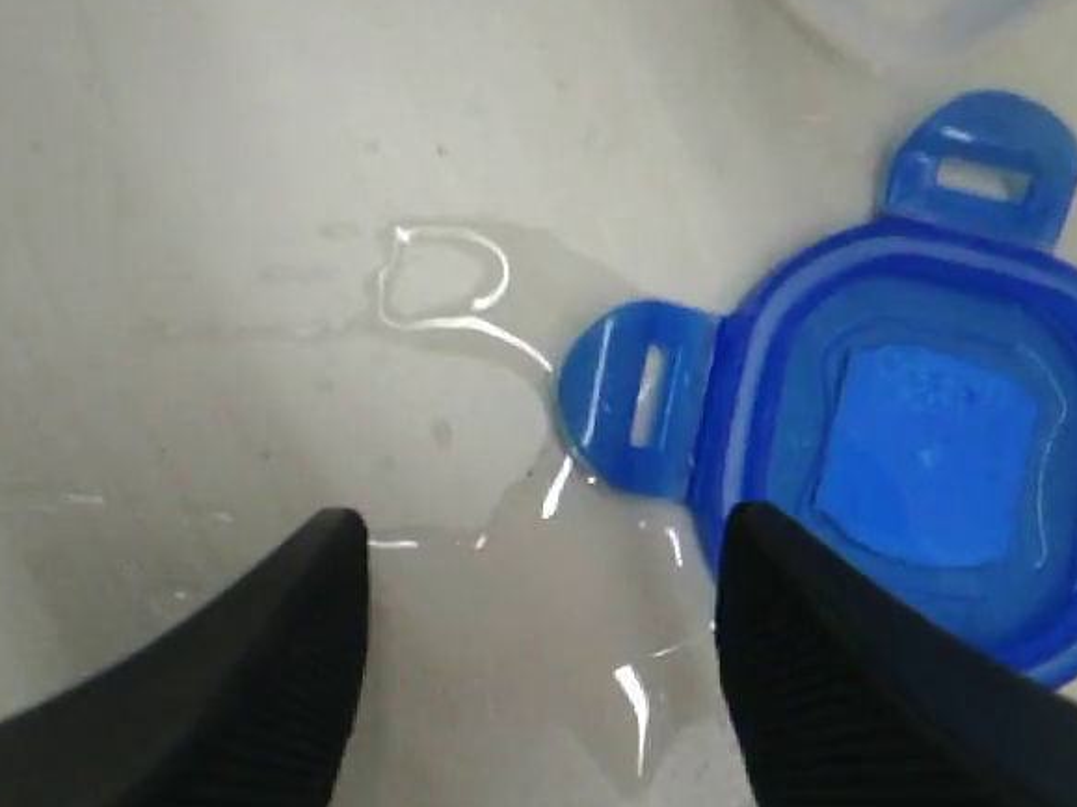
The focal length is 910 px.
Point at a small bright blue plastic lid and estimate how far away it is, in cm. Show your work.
Location: (910, 387)
Endpoints: (800, 255), (1063, 682)
Size in pixels = √((1063 − 800)² + (682 − 255)²) = 501 px
Real size ≈ 8.2 cm
Distance from the camera = focal length × real size ÷ size in pixels = 910 × 8.2 ÷ 501 = 14.9 cm
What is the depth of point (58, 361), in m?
0.142
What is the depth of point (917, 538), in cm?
15.6
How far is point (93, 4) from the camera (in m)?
0.149
